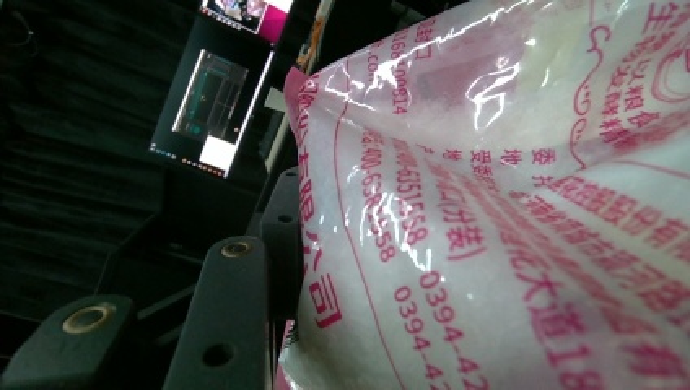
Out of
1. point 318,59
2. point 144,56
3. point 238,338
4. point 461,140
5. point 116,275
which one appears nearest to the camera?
point 238,338

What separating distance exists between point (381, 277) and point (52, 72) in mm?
2102

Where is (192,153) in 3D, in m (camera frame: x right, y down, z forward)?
(-0.633, -0.175, 1.467)

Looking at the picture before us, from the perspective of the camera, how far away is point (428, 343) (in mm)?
65

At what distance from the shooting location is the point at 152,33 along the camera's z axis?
1.610 meters

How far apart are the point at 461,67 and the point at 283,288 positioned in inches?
3.51

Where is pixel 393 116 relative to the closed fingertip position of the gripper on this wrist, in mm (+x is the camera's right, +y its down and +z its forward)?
(6, -34, 3)

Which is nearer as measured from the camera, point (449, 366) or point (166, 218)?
point (449, 366)

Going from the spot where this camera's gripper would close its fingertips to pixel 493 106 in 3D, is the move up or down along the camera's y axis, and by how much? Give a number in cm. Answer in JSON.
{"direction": "up", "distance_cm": 3.7}

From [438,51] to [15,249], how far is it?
2344mm

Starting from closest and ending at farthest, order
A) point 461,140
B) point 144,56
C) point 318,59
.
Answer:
point 461,140 → point 318,59 → point 144,56

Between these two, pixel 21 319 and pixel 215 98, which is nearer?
pixel 215 98

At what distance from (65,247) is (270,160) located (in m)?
1.332

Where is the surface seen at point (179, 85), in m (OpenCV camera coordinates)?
(-0.652, -0.435, 1.388)

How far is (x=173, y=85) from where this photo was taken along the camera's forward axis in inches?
54.51

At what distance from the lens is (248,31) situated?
1383 millimetres

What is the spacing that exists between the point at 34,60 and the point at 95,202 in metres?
0.676

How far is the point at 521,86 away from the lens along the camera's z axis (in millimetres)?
113

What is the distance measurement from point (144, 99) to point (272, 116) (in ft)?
2.322

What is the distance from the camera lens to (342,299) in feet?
0.248

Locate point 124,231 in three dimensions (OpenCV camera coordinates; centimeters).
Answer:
(-112.8, 18.5, 179.7)

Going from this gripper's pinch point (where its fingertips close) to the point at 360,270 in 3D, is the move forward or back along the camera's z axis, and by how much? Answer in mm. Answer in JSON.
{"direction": "back", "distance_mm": 38}

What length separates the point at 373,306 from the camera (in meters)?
0.072

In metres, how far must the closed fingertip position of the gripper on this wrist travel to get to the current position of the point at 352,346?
0.047

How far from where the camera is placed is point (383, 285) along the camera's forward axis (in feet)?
0.236

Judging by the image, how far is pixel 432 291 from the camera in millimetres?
66
